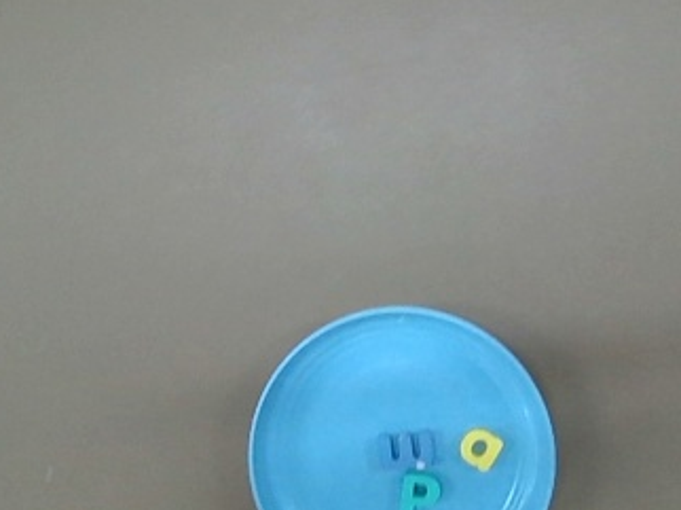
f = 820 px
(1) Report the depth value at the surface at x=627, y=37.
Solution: 20.5 in
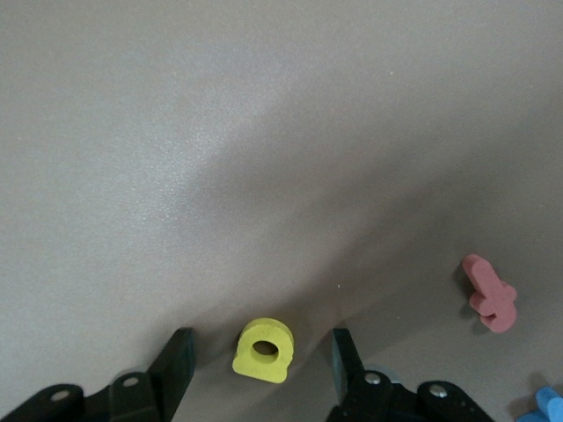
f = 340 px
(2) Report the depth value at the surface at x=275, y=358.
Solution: 5.8 in
